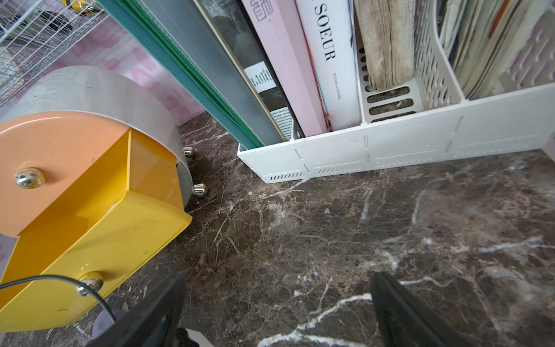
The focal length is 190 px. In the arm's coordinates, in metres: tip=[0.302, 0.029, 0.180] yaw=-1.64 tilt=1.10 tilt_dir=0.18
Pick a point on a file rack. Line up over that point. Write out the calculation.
File rack: pixel (420, 138)
Where the gripper would land: (340, 299)
Error right in the picture ~ 0.116 m
Error up in the picture ~ 0.133 m
Picture right, in the arm's axes = (cos(yaw), sin(yaw)) = (cos(-1.64), sin(-1.64)) = (-0.069, -0.998)
Picture up, in the arm's axes = (-sin(yaw), cos(yaw)) = (0.998, -0.069)
Move = error right * picture right + error up * picture up = 0.116 * (-0.069, -0.998) + 0.133 * (0.998, -0.069) = (0.125, -0.125) m
Goal = tip + move = (0.302, 0.029) + (0.125, -0.125) = (0.427, -0.096) m
Distance to move = sqrt(0.125**2 + (-0.125)**2) = 0.177 m
Lined up before moving (within 0.02 m)? 0.177 >= 0.02, so no
